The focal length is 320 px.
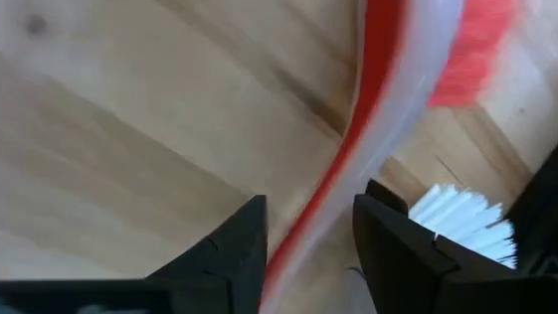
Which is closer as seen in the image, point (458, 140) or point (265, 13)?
point (265, 13)

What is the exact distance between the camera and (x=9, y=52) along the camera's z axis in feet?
0.277

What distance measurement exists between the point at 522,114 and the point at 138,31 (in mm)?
172

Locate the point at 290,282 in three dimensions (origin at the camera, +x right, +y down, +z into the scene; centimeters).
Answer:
(0.5, 5.3, 13.6)

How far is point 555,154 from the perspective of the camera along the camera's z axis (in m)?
0.167

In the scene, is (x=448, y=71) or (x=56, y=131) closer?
(x=56, y=131)

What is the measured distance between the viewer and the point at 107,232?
106mm

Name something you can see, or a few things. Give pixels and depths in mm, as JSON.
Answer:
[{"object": "red handle", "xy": [369, 109], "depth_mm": 117}]

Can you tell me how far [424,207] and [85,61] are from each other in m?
0.141

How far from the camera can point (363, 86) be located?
0.383 feet

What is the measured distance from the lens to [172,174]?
0.351 feet

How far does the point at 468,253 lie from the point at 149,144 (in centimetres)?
9.1

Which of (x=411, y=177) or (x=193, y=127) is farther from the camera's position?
(x=411, y=177)

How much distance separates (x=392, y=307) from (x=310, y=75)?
0.076 metres

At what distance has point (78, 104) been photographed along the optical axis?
0.305 feet

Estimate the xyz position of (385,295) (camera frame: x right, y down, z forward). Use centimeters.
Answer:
(2.8, 3.6, 8.2)

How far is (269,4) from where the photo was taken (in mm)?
102

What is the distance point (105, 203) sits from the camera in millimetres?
103
